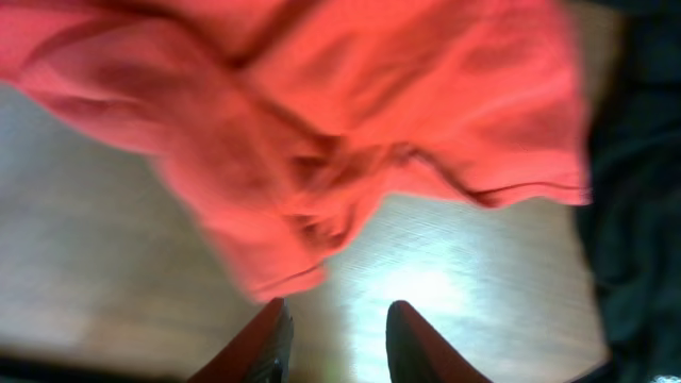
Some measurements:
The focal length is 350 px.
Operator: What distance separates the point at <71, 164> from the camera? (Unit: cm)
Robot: About 23.5 centimetres.
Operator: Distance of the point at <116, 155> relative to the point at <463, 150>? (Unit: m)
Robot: It's about 0.236 metres.
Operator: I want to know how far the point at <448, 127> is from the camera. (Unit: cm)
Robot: About 22.7 centimetres.
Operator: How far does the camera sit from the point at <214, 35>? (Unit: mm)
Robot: The camera is 207 millimetres from the point at <214, 35>.
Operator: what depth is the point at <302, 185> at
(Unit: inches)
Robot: It's roughly 9.0 inches from the lens.
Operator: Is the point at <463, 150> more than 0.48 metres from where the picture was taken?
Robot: no
